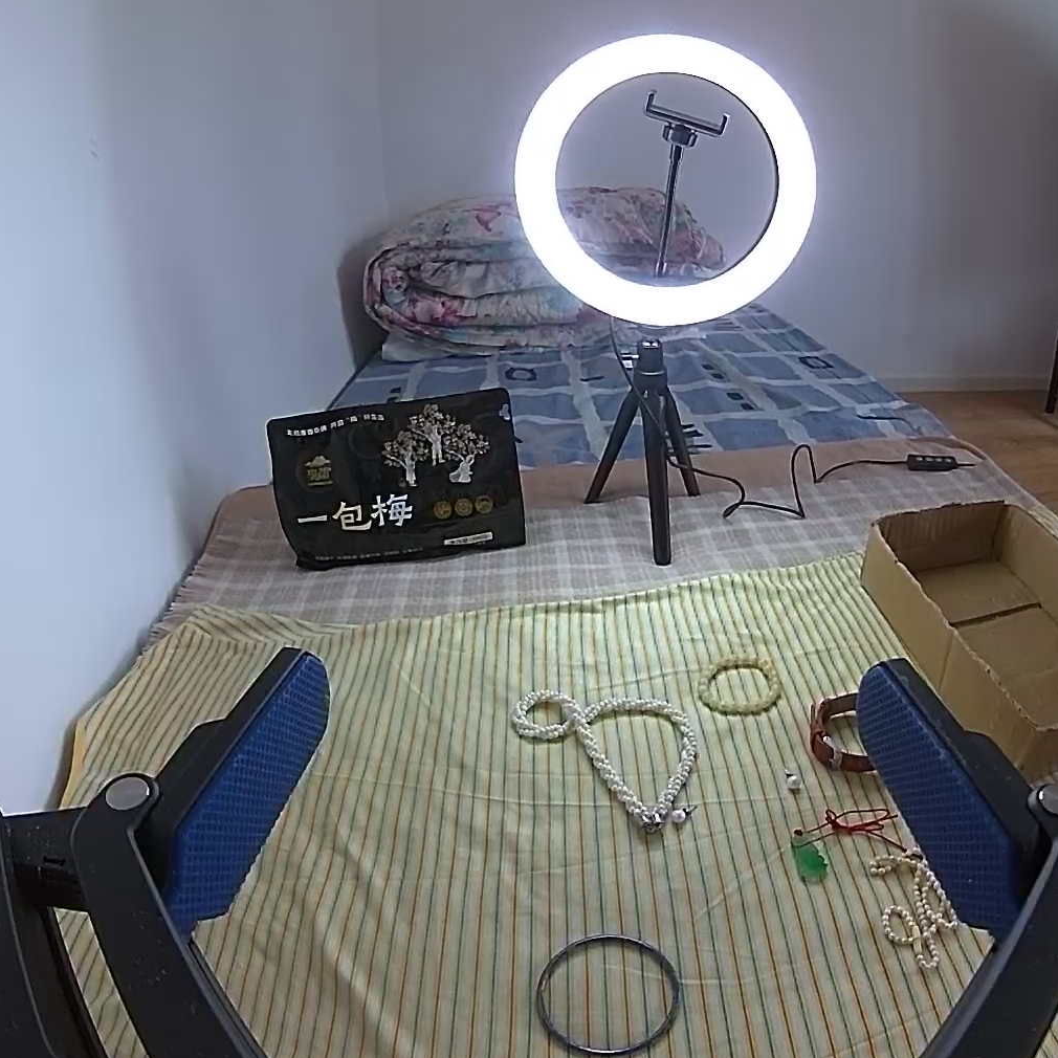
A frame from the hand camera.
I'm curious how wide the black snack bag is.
5.8 inches.
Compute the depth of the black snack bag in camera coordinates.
23.1 inches.
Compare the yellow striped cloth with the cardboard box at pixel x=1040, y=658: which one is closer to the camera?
The yellow striped cloth.
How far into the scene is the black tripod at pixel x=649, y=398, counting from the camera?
23.7 inches.
